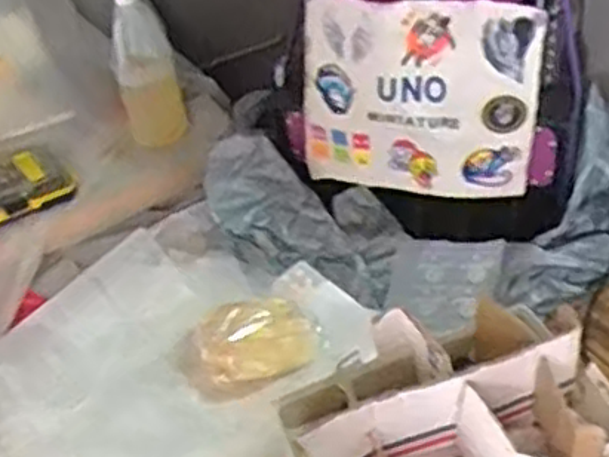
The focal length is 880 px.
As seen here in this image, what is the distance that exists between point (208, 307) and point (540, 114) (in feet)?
1.55

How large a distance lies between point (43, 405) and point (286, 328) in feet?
1.03

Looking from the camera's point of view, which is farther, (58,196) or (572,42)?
(58,196)

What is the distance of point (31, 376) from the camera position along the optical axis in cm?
109.3

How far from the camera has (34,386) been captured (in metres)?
1.09

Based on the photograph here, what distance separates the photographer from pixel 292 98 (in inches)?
47.68

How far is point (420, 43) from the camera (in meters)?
1.04

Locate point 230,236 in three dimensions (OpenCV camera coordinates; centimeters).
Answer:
(-10.2, 1.2, 121.5)

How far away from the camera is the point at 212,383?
1.05 meters

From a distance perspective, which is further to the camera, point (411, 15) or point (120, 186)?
point (120, 186)

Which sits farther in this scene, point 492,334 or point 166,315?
point 166,315

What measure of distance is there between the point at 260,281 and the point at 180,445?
0.979 ft

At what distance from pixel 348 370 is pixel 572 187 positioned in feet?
1.36

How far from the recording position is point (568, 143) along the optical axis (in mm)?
1113

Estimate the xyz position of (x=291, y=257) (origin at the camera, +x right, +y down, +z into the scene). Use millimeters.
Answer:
(-19, 41, 1237)

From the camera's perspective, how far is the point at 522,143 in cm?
109.0

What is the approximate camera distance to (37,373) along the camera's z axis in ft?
3.59

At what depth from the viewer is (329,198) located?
1.22 meters

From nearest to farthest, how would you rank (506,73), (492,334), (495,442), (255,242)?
1. (495,442)
2. (492,334)
3. (506,73)
4. (255,242)

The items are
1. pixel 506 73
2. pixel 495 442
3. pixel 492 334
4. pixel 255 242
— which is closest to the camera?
pixel 495 442

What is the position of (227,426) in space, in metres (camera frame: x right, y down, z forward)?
(-0.092, 0.235, 1.035)

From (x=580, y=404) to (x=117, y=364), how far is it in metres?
0.56

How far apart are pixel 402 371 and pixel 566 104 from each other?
41.0 cm
